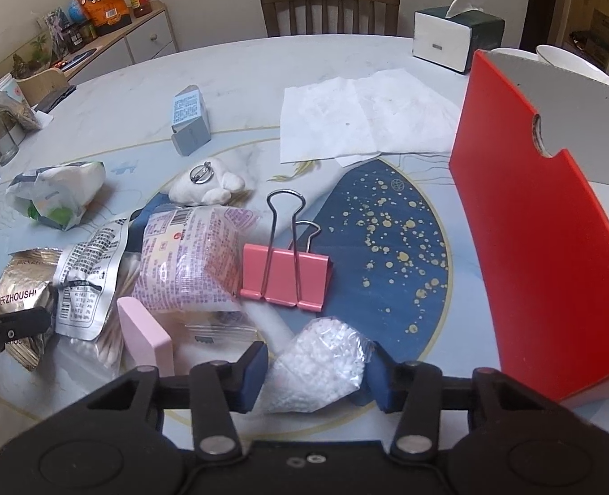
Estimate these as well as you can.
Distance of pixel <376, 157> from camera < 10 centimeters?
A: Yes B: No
B

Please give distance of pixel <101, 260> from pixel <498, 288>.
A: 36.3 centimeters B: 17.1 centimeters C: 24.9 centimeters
C

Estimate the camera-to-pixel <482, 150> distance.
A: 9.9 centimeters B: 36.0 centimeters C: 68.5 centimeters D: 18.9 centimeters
D

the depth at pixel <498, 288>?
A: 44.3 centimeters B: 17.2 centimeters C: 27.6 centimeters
B

